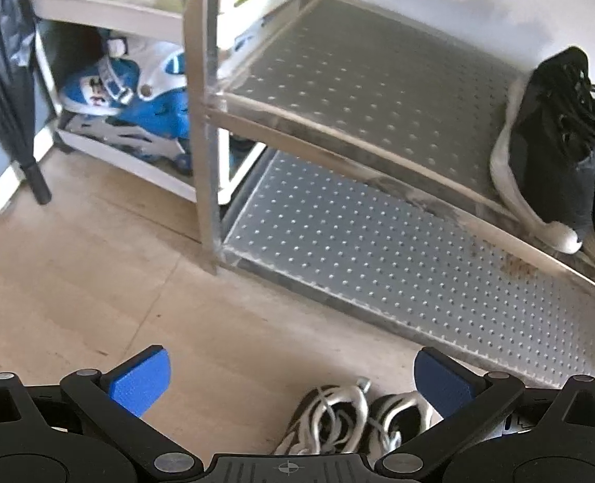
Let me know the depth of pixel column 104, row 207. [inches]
22.7 inches

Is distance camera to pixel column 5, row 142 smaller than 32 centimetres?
No

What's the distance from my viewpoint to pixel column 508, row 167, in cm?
26.9 centimetres

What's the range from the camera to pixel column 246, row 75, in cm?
31.3 centimetres

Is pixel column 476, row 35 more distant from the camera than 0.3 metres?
Yes

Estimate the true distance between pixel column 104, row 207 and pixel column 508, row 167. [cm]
57.0 centimetres

